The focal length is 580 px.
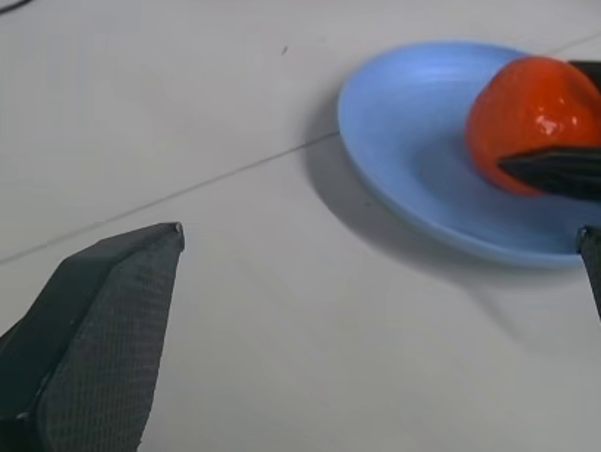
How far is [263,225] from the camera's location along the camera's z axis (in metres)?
0.299

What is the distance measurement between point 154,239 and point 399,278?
0.665 ft

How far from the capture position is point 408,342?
256 millimetres

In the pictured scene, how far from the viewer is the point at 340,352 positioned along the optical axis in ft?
0.821

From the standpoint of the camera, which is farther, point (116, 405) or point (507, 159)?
point (507, 159)

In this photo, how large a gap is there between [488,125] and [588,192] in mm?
59

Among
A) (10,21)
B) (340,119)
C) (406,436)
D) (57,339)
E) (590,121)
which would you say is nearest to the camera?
(57,339)

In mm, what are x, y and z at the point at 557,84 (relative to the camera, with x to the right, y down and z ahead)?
(128, -70, 279)

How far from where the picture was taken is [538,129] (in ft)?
0.901

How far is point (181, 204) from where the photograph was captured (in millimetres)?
306

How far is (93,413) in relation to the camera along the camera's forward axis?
6.9 centimetres

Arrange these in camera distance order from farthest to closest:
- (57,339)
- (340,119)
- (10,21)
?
1. (10,21)
2. (340,119)
3. (57,339)

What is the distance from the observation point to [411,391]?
0.786 ft

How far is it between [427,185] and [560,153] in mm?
75

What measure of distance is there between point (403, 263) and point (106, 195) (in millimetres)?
157

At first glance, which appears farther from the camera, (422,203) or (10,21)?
(10,21)

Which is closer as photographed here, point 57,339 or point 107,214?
point 57,339

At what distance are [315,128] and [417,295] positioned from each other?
13.1 cm

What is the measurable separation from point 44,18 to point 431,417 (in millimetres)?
386

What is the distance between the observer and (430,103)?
372 mm

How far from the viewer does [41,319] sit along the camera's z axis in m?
0.069

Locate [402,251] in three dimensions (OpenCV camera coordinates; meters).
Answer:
(0.051, 0.013, 0.291)

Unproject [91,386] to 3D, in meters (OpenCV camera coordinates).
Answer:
(-0.024, 0.019, 0.069)
